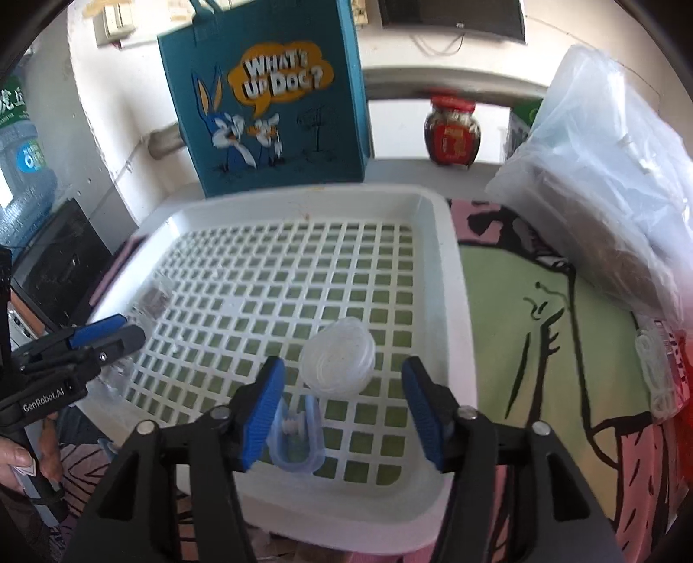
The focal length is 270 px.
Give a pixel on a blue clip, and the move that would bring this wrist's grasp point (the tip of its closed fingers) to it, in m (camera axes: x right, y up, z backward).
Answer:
(297, 438), offset (-0.022, -0.030, 0.022)

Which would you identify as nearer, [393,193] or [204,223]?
[393,193]

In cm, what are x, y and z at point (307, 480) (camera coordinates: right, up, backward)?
(-1.8, -9.2, -10.6)

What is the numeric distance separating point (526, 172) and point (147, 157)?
61.7 cm

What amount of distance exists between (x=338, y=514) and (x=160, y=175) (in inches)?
23.90

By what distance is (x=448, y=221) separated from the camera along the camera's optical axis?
18.3 centimetres

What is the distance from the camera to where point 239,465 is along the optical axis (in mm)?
62

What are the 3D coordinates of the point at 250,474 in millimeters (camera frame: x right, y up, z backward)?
(-48, -94, -108)

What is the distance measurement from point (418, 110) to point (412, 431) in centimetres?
45.3

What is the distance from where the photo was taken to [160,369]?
15.7 centimetres

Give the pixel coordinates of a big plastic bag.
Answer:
[607, 182]

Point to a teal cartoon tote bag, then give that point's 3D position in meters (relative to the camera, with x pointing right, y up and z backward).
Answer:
(269, 95), at (-0.093, 0.248, -0.259)

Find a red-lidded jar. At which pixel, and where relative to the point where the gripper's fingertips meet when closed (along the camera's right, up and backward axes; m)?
(453, 130), offset (0.145, 0.251, -0.154)

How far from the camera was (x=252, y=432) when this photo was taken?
0.074 metres

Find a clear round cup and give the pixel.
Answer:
[338,362]

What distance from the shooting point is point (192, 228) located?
0.912 feet

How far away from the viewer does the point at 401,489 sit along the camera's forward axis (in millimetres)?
96

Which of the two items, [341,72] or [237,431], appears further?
[341,72]

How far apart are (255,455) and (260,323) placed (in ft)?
0.367

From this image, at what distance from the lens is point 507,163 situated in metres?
0.220

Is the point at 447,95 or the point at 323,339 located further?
the point at 447,95

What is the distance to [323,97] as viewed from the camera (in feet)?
0.824

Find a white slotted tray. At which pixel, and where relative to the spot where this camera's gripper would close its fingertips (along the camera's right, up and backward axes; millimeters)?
(459,312), offset (60, 26, -2)
